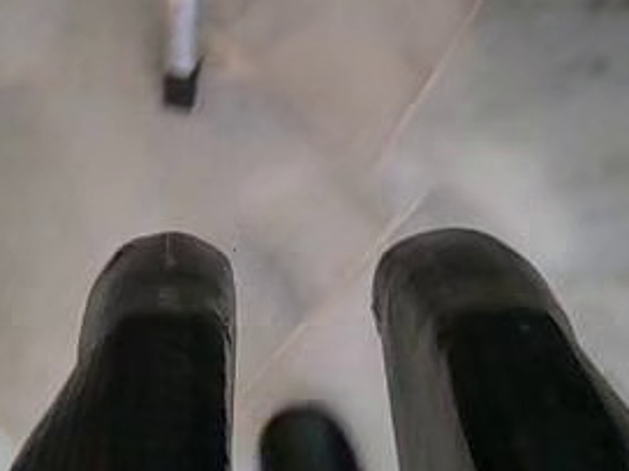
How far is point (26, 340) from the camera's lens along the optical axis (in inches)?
25.52

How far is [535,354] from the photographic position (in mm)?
71

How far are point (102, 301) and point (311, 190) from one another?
22.47 inches

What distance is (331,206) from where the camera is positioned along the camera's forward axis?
0.67 m

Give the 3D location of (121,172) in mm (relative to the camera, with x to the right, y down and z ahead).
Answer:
(-140, -46, 664)

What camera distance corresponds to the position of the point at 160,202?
2.179 feet

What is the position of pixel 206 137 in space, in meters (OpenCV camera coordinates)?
(-0.079, -0.072, 0.672)

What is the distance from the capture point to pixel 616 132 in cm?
69.8

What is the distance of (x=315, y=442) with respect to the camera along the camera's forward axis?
64.3 cm

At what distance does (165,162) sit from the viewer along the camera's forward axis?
2.189 feet

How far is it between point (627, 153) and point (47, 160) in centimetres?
42.3

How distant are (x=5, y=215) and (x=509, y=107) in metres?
0.38

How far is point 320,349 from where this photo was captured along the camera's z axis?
2.185 feet

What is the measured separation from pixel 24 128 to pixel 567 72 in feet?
1.31

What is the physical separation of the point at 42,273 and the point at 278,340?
0.17 metres

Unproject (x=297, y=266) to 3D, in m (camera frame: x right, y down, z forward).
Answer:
(-0.014, 0.022, 0.669)

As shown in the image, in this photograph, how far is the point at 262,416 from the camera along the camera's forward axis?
0.66m

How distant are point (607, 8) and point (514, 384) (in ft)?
2.27
